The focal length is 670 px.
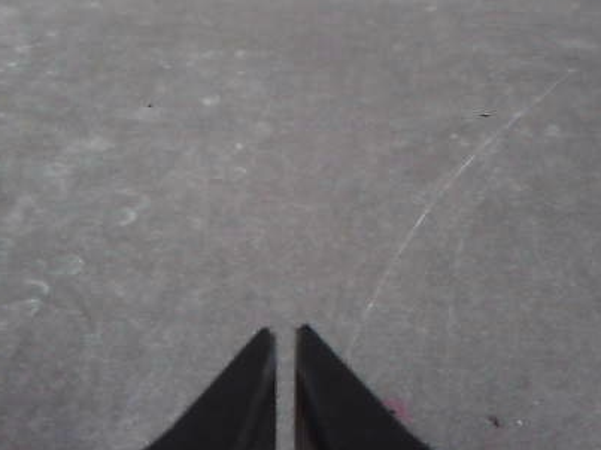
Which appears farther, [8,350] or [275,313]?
[275,313]

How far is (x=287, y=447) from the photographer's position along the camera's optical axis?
242mm

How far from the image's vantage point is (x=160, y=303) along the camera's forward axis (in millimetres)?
297

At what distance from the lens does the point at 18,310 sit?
288 mm

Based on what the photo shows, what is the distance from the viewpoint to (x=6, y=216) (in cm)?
34.0

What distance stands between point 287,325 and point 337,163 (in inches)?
5.43

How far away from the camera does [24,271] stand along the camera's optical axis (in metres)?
0.309

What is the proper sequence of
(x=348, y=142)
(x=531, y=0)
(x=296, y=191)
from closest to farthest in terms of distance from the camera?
(x=296, y=191) → (x=348, y=142) → (x=531, y=0)

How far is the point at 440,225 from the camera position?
35.5 centimetres

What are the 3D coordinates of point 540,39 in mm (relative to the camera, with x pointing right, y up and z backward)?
(206, 160, -579)

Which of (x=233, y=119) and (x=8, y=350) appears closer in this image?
(x=8, y=350)

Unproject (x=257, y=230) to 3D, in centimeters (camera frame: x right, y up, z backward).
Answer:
(-2.2, -0.3, -34.3)

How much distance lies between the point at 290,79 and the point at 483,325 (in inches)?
10.23

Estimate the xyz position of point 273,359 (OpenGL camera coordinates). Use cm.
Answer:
(-0.4, -2.2, -11.2)

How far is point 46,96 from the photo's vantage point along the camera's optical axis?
450 mm

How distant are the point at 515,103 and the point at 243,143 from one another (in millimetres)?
200

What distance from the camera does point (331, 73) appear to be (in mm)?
504

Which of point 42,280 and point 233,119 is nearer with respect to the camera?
point 42,280

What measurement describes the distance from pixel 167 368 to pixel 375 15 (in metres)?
0.440

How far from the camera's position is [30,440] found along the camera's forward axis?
0.784 feet

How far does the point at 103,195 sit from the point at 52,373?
12.2 centimetres

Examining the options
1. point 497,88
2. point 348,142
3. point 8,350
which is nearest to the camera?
point 8,350

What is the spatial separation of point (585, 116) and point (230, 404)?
43.4 centimetres
